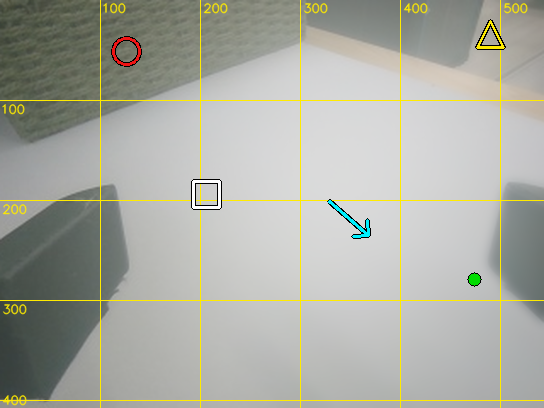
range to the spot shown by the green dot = 8.4 inches
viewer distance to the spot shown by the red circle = 14.6 inches
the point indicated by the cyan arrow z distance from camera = 9.7 inches
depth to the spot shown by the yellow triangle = 89.1 inches
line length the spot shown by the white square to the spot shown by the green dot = 7.6 inches
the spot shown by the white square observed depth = 11.3 inches
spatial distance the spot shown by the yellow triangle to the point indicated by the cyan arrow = 103.8 inches
